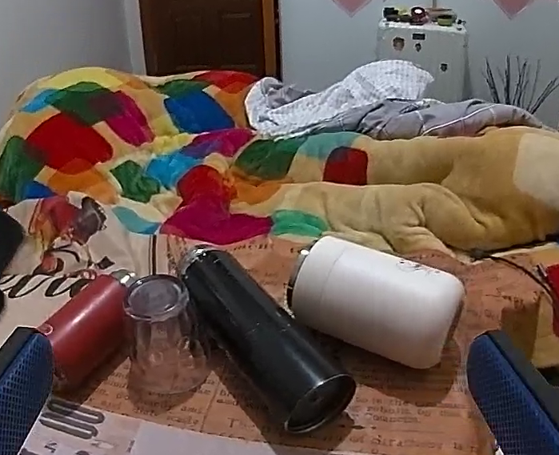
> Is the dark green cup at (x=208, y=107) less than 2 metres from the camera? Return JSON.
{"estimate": null}
> For the spot at (x=245, y=59) and the patchwork quilt at (x=151, y=140), whose distance to the camera is larger? Return JSON.
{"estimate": "spot at (x=245, y=59)"}
> Point to a red bottle. Return JSON.
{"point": [82, 327]}
> What's the depth of the spot at (x=97, y=32) in this frame (meters)? Return JSON.
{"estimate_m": 2.61}
